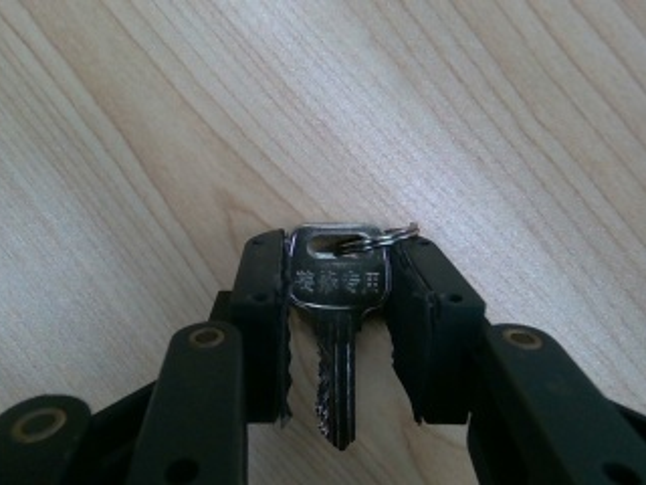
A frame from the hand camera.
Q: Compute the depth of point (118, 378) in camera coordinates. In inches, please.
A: Maybe 4.3 inches.
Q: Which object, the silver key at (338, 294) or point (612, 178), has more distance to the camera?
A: That's point (612, 178).
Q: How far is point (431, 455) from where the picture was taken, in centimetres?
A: 11.3 centimetres.
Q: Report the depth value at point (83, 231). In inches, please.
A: It's 4.3 inches away.
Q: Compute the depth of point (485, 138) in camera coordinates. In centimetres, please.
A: Roughly 11.4 centimetres.
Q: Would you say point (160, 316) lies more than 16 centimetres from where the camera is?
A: nope
